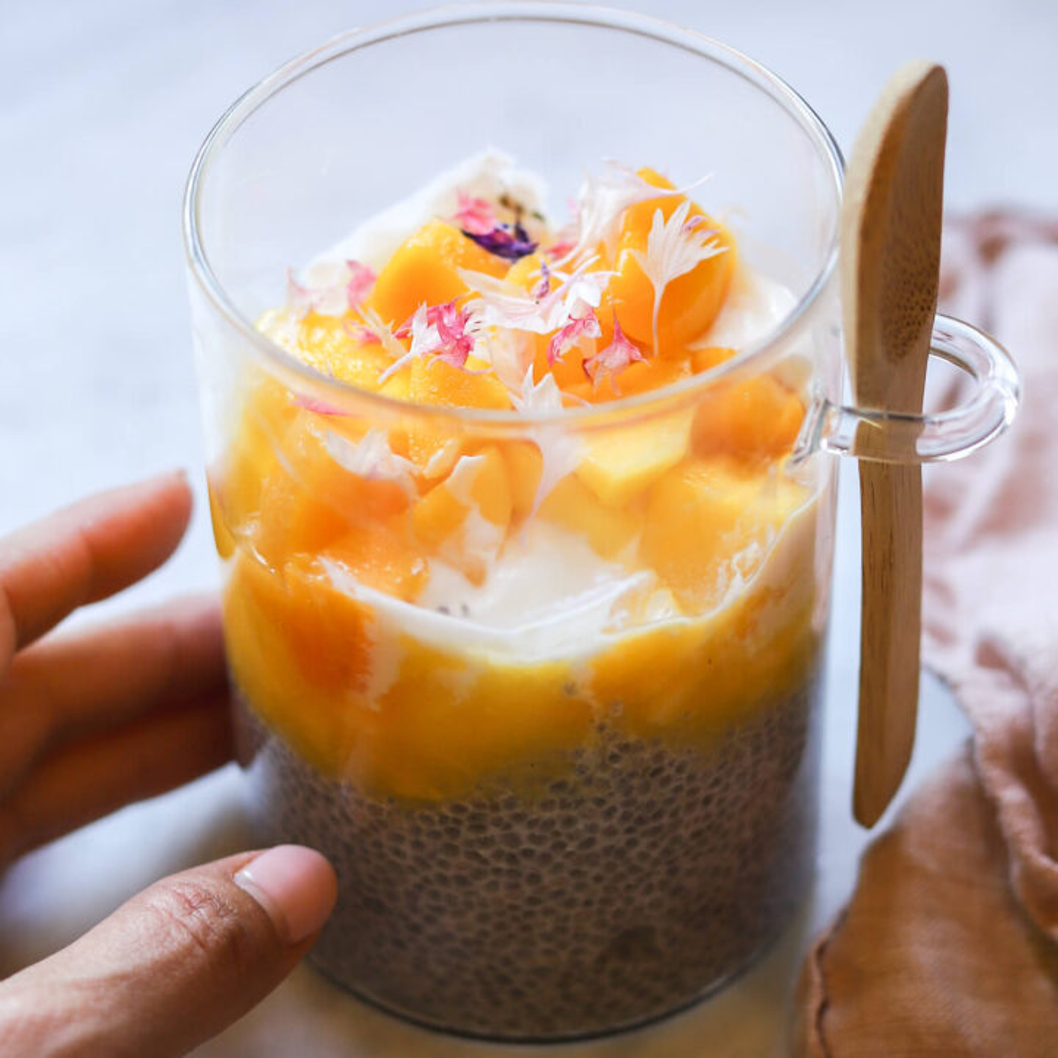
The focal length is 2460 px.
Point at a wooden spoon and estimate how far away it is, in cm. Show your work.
Position in the image: (894, 385)
Endpoints: (876, 820), (905, 68)
Apparent size = sqrt((905 - 876)^2 + (820 - 68)^2) = 753 px
Real size: about 10.4 cm
Depth = focal length * real size / apparent size = 2460 * 10.4 / 753 = 34.0 cm
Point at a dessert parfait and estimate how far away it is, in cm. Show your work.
Position in the image: (534, 600)
Endpoints: (504, 159), (548, 1033)
Apparent size = sqrt((548 - 504)^2 + (1033 - 159)^2) = 875 px
Real size: about 12.7 cm
Depth = focal length * real size / apparent size = 2460 * 12.7 / 875 = 35.7 cm
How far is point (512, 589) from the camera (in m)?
0.341
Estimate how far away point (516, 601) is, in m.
0.341
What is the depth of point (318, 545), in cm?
34.9
